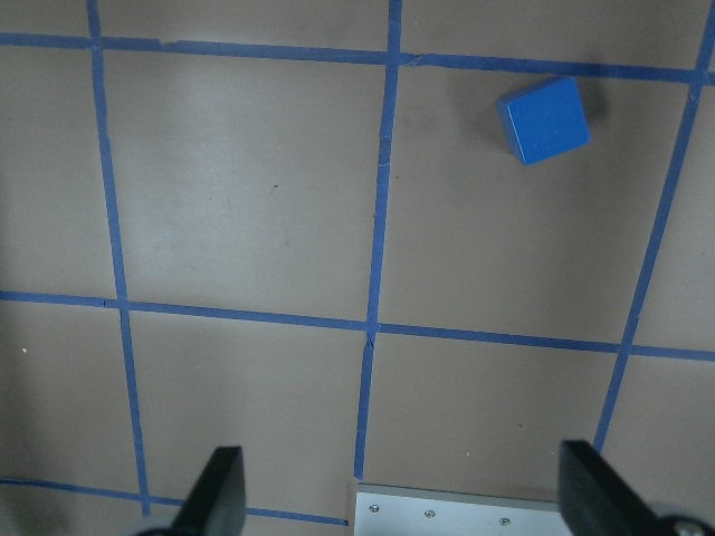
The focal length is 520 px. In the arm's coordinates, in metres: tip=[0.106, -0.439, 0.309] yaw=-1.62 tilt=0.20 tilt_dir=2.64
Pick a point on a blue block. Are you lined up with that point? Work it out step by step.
Blue block: pixel (542, 116)
Spot straight below the gripper: (403, 231)
Offset right in the image ≈ 0.100 m
Offset up in the image ≈ 0.096 m
Image right, in the arm's axes = (cos(yaw), sin(yaw)) = (cos(-1.62), sin(-1.62)) = (-0.049, -0.999)
Image up, in the arm's axes = (-sin(yaw), cos(yaw)) = (0.999, -0.049)
Move = offset right · image right + offset up · image up = 0.100 · (-0.049, -0.999) + 0.096 · (0.999, -0.049) = (0.091, -0.105) m
New position = tip + move = (0.106, -0.439) + (0.091, -0.105) = (0.197, -0.544) m
Distance to move = √(0.091² + (-0.105)²) = 0.139 m
Lined up (within 0.02 m)? 0.139 ≥ 0.02, so no
